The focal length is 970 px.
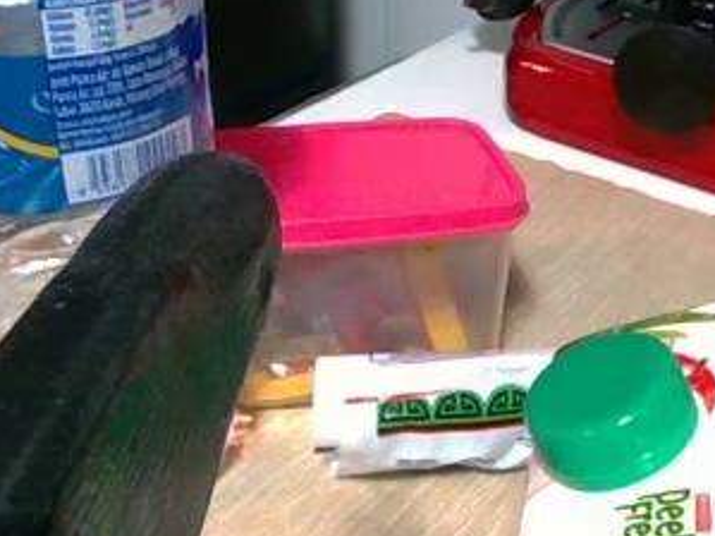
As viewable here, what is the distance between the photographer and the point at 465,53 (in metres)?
0.542

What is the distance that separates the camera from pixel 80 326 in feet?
0.232

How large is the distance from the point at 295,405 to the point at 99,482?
228 millimetres

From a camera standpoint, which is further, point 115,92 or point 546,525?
point 115,92

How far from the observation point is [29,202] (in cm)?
19.9

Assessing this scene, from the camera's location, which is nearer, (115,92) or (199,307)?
(199,307)

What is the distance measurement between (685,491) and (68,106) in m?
0.130

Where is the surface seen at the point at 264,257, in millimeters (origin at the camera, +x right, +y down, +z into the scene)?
(-9, -1, 98)

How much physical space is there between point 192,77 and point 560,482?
11.1cm

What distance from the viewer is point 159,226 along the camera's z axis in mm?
83

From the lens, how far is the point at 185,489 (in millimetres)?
79

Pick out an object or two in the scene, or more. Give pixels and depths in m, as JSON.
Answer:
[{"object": "pink-lidded tub", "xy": [362, 240], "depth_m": 0.262}, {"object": "small tube", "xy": [434, 407], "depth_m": 0.253}]

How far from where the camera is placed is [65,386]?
66mm

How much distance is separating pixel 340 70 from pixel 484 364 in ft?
1.589

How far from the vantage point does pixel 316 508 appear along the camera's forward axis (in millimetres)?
263

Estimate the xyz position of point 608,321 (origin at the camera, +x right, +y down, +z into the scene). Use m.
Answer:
(0.087, 0.019, 0.332)

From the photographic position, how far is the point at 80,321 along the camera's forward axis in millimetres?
71
